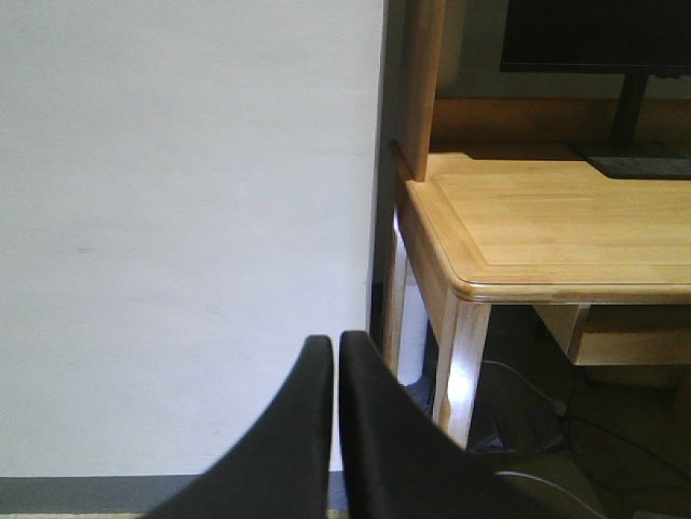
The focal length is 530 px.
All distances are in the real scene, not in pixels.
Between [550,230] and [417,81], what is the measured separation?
0.288 m

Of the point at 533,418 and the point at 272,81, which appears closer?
the point at 272,81

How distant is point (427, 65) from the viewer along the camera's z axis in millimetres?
737

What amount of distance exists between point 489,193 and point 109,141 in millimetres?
548

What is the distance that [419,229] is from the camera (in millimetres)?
728

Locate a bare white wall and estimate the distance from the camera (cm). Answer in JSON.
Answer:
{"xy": [185, 216], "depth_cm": 82.1}

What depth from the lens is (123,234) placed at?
82.9cm

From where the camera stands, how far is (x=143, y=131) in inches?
29.91

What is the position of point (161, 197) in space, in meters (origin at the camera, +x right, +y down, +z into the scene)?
(-0.259, -0.059, 0.805)

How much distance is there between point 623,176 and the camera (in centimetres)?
83.6

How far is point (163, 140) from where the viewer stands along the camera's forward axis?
0.767 m

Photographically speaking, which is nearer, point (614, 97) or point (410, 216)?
point (410, 216)

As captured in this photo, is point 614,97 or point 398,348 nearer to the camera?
point 614,97

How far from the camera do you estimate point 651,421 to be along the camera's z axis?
1374 millimetres

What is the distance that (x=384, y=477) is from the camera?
6.6 cm

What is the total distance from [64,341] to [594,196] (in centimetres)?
86.8

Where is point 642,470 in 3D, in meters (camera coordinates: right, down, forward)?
(0.709, 0.538, 1.241)
